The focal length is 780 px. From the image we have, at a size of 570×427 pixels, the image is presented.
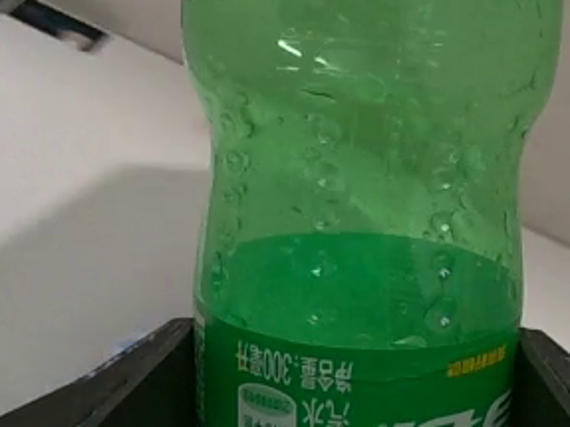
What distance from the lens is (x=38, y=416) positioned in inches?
3.98

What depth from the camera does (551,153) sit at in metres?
0.605

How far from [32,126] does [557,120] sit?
47.5 centimetres

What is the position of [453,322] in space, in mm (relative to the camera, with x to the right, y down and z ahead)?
(25, 16, 113)

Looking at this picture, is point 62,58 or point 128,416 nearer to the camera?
point 128,416

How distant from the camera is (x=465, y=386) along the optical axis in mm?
114

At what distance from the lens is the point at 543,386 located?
10.8cm

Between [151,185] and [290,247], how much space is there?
613mm

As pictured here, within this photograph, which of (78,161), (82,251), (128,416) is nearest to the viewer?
(128,416)

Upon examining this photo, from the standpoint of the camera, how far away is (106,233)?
687 mm

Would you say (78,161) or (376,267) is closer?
(376,267)

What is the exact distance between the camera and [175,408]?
12.6 cm

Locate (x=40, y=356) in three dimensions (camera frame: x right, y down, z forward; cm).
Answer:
(-18.5, 11.0, 61.7)

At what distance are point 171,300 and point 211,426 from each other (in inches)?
20.66

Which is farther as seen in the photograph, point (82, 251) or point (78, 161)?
point (78, 161)

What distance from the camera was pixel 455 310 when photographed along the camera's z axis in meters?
0.114

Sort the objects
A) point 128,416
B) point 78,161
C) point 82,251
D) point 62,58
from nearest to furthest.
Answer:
1. point 128,416
2. point 82,251
3. point 78,161
4. point 62,58

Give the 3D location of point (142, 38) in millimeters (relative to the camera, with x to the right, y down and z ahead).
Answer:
(-140, -173, 810)

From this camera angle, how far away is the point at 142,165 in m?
0.733

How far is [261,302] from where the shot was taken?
117mm

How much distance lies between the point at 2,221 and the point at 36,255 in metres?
0.048

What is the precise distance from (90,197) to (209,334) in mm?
606

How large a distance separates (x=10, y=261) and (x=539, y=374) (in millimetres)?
617
